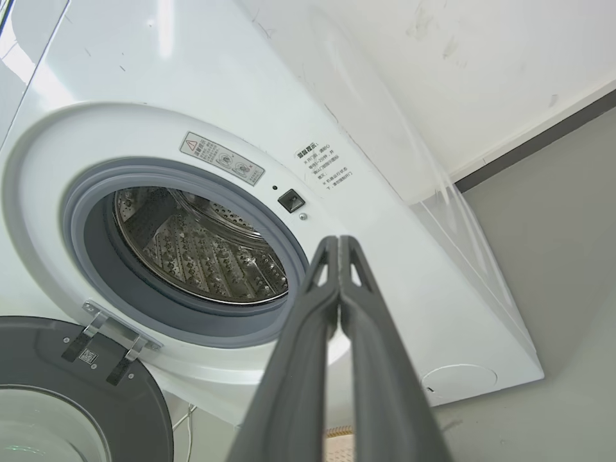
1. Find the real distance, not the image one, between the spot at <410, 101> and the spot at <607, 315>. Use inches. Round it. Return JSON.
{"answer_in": 25}
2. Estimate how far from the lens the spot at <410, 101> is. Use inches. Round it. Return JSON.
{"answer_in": 32}
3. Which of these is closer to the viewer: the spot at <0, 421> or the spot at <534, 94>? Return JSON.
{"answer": "spot at <0, 421>"}
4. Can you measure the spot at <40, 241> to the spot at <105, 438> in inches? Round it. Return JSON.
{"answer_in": 12}
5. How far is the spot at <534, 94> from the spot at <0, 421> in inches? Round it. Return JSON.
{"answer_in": 46}
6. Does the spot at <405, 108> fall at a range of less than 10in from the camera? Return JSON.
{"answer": false}
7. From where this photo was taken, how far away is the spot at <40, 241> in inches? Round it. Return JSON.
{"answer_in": 18}
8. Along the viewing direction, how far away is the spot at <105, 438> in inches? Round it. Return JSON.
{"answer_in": 19}
